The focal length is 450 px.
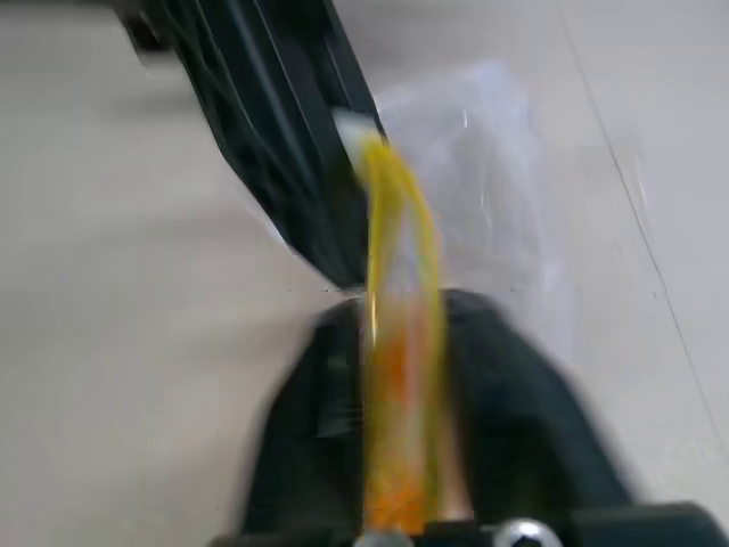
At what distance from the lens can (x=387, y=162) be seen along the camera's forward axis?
9.3cm

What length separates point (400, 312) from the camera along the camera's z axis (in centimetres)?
8.3

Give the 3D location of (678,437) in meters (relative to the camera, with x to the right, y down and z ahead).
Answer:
(0.164, 0.084, 0.229)

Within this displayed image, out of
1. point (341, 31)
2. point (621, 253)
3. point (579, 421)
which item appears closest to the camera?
point (579, 421)

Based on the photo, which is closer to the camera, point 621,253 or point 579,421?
point 579,421

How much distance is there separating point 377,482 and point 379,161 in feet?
0.198

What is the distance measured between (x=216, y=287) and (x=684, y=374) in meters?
0.244

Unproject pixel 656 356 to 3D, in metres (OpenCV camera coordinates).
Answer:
(0.156, 0.043, 0.233)

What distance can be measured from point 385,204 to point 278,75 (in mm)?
31

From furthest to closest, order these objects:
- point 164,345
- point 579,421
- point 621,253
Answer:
point 621,253 → point 164,345 → point 579,421

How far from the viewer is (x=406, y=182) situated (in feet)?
0.308

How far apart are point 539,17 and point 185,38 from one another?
0.737 feet

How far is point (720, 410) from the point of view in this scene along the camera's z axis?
24.4 centimetres

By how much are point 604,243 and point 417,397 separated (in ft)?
0.657

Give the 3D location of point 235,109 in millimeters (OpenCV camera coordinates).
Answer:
(-24, -31, 85)

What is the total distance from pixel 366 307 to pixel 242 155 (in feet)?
0.128

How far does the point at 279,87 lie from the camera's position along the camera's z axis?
0.267ft

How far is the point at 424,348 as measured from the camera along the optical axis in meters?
0.080

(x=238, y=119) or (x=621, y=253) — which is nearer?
(x=238, y=119)

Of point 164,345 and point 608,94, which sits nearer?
point 164,345

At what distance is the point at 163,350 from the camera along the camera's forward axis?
0.149 metres

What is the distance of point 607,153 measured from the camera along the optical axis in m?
0.248

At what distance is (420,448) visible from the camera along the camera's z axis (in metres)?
0.074
